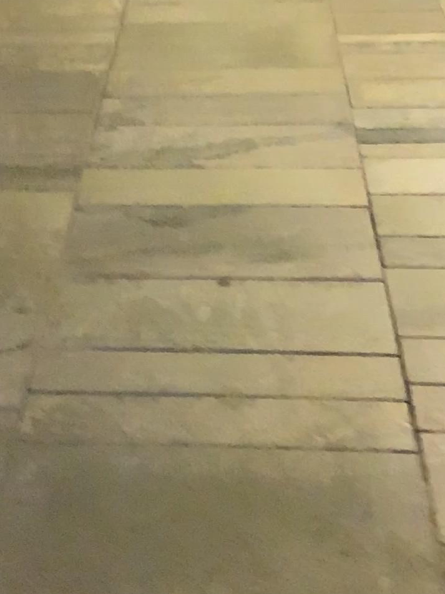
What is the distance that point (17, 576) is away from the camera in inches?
51.8

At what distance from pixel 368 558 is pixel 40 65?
169cm

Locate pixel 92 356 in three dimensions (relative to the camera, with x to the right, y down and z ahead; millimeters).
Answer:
(-217, 99, 1663)

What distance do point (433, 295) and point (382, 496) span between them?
48 cm

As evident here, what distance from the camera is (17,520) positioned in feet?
4.56

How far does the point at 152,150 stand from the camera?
2214 millimetres

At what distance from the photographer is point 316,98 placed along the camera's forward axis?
2419 mm

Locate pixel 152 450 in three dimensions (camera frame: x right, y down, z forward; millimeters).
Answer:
(-104, 226, 1496)

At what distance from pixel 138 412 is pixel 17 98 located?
1.16m

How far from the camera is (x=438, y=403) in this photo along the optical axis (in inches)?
62.2

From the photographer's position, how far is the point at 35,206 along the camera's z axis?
2.03m

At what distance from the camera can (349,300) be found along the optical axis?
70.4 inches

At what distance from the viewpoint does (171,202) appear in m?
2.04

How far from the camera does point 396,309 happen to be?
69.5 inches

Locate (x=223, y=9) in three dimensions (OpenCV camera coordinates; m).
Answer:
(0.00, -0.83, 2.88)
